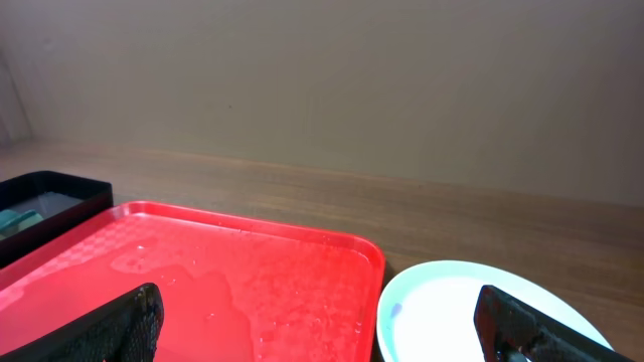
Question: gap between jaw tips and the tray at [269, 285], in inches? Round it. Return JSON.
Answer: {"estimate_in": 11}

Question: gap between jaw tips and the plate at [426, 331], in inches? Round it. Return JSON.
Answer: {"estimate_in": 10}

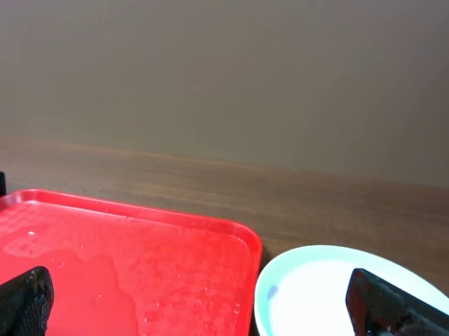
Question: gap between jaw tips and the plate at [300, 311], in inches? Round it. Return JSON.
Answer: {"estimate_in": 10}

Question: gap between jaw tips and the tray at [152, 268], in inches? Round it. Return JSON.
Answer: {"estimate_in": 11}

